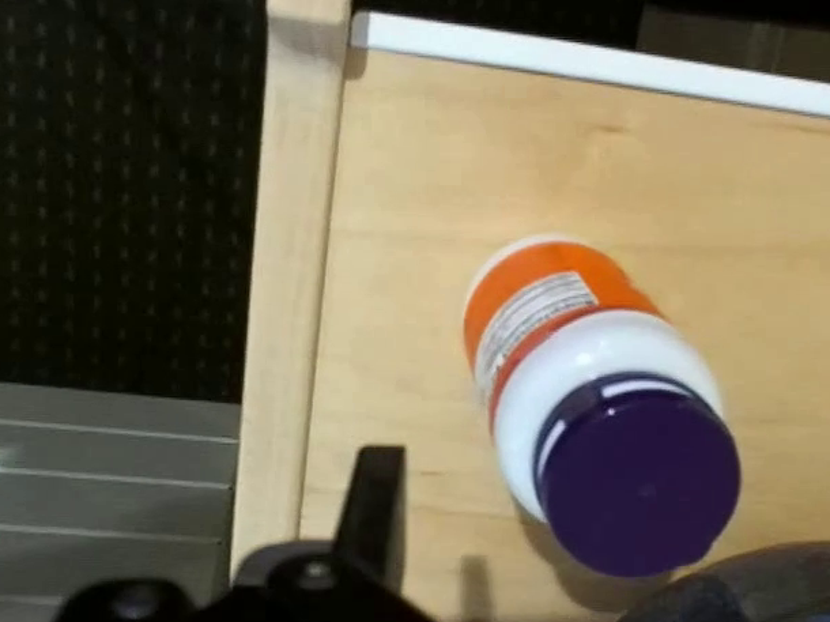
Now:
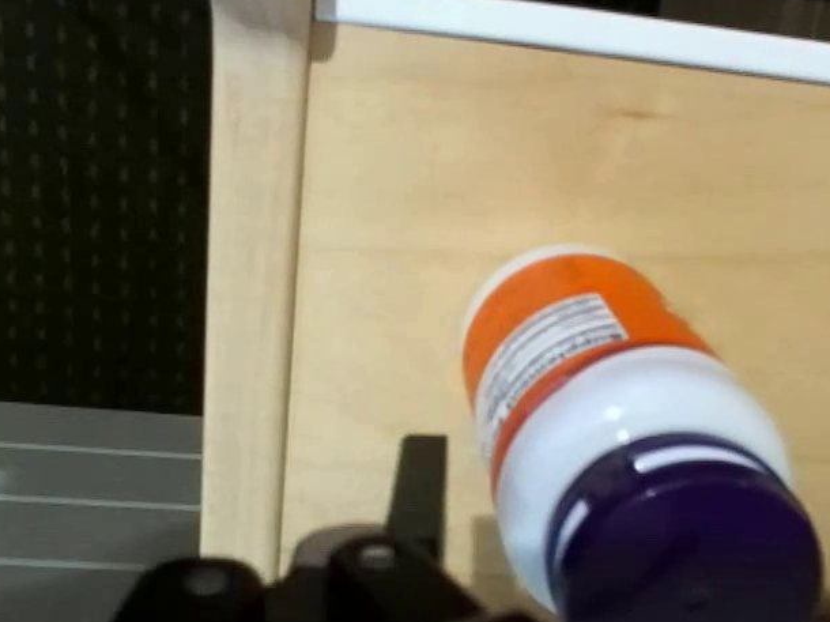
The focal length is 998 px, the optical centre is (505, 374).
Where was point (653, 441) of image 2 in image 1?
[618, 380]
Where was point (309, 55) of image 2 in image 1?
[344, 74]
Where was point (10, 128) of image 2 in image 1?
[19, 123]
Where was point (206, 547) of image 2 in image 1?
[239, 487]
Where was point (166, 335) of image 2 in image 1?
[163, 324]
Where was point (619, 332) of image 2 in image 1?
[593, 300]
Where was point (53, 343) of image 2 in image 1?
[54, 330]
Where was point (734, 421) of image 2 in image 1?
[681, 368]
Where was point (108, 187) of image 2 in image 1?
[111, 181]
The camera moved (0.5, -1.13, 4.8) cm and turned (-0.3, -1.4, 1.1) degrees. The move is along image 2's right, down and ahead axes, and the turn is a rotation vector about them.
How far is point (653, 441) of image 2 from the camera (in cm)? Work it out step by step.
Match in image 1: (618, 380)
Lens distortion: small
With the camera's turn undone = (618, 380) rotated by (0.3, 1.4, -1.1) degrees = (643, 372)
Disparity in y = 372 - 441 = -69 px
Pixels from centre = 372 - 374 = -2 px
Depth = (focal length * move down - pixels from centre * move ahead) / disparity = (998 * (-1.13) - (-2) * 4.8) / (-69) = (-1127.74 - (-9.6)) / (-69) = -1118.14 / (-69) = 16.2 cm
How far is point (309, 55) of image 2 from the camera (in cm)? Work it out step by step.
Match in image 1: (344, 74)
Lens distortion: small
With the camera's turn undone = (344, 74) rotated by (0.3, 1.4, -1.1) degrees = (363, 72)
Disparity in x = 363 - 309 = 54 px
Pixels from centre = 363 - 505 = -142 px
Depth = (focal length * move right - pixels from centre * move ahead) / disparity = (998 * 0.5 - (-142) * 4.8) / 54 = (499 - (-681.6)) / 54 = 1180.6 / 54 = 21.9 cm
